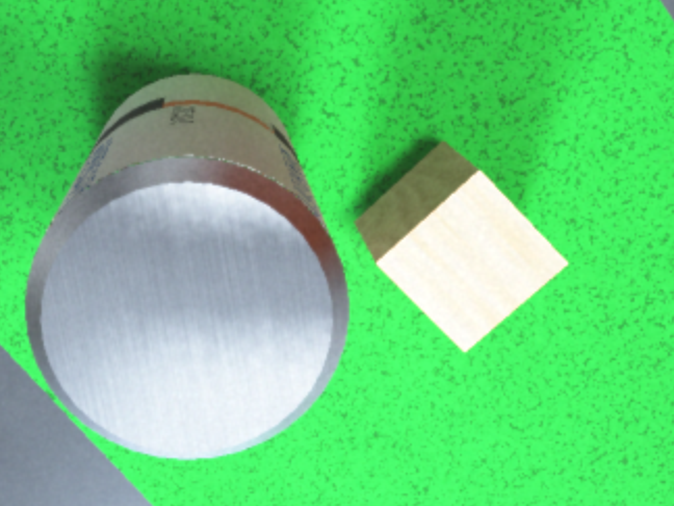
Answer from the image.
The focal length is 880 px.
Operator: Compute the depth of the cube located at x=456, y=246 in camera coordinates.
(A) 26.6cm
(B) 57.5cm
(C) 5.7cm
(D) 12.3cm
Robot: A
Operator: Give me the range from the camera to the can located at x=188, y=277.
(A) 35.2cm
(B) 72.2cm
(C) 17.1cm
(D) 148.3cm
Robot: C
Operator: how much behind the spot at pixel x=65, y=23 is the spot at pixel x=589, y=338
(A) 6.3cm
(B) 3.1cm
(C) 4.4cm
Robot: A
Operator: Give an estimate of the distance between the can located at x=188, y=277 and the spot at pixel x=321, y=496.
(A) 40.3cm
(B) 18.6cm
Robot: B
